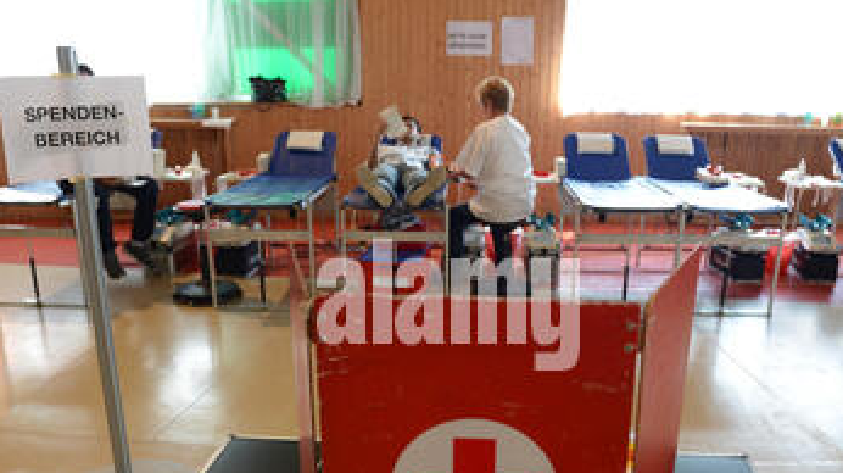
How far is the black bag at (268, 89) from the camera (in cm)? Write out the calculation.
Edges: (251, 89), (287, 89)
Real span ≈ 33.7 cm
Apparent span = 287 − 251 = 36 px
Focal length ≈ 740 px
Distance = focal length × real span ÷ apparent span = 740 × 33.7 ÷ 36 = 692.7 cm
